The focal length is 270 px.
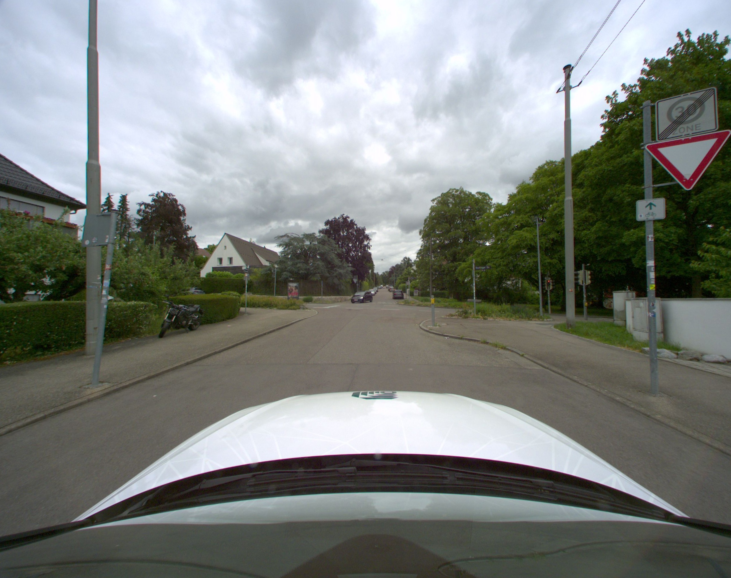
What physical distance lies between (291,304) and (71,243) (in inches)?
517

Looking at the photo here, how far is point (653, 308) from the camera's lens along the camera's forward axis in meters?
6.88

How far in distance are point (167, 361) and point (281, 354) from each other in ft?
7.74

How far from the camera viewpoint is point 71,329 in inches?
271

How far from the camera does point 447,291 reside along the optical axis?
159ft

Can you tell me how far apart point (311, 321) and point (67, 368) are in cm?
869

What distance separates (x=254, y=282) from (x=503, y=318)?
3289cm

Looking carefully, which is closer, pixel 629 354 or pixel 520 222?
pixel 629 354

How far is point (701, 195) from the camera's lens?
1143 cm

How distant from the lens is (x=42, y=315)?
6217mm

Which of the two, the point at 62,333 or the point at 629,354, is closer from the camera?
the point at 629,354

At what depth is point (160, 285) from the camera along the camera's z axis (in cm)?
1268

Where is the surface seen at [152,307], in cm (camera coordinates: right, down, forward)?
(-744, 67, 934)

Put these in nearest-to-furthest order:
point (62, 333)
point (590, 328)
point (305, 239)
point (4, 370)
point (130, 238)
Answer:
1. point (4, 370)
2. point (62, 333)
3. point (590, 328)
4. point (305, 239)
5. point (130, 238)

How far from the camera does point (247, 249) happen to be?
52.7 meters

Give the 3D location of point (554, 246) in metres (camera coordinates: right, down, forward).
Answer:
(16.75, -3.69, 24.97)

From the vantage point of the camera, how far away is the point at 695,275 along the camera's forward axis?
41.3 ft

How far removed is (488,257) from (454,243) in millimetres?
11264

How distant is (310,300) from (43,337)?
27.7 meters

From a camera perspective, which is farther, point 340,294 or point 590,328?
point 340,294

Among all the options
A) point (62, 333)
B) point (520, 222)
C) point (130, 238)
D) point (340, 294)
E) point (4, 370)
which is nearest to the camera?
point (4, 370)

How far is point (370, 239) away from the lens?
194 feet

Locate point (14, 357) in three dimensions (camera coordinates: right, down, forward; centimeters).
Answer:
(-774, 151, 594)
